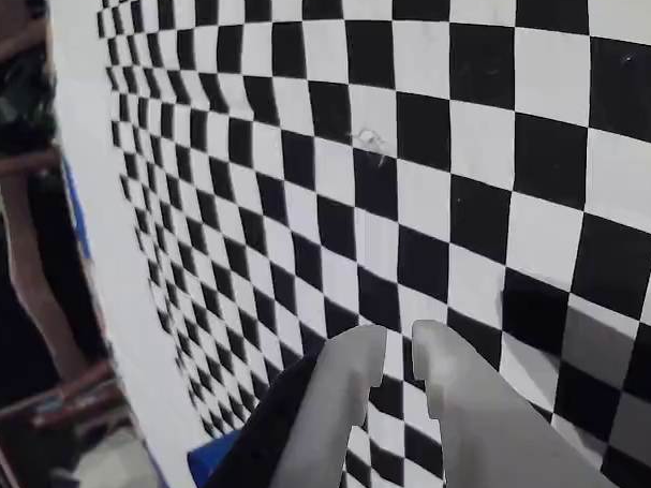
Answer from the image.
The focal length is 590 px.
Along the optical axis, point <100, 405> lies beyond point <114, 91> by 96.6 centimetres.
Of the two, point <30, 423> and point <300, 89>, the farther is point <30, 423>.
The vector from point <79, 12> to point <580, 123> has a length of 39.5 centimetres.
The camera's distance to point <571, 293> comes out to 13.2 centimetres.
The camera's distance to point <580, 123> comes out to 11.6 centimetres.
The camera's distance to point <79, 12> comes out to 38.2 centimetres.
Measured point to point, point <114, 91> and point <300, 89> are 22.6 centimetres apart.
Point <30, 423> lies at a distance from point <571, 293> of about 134.0 centimetres.
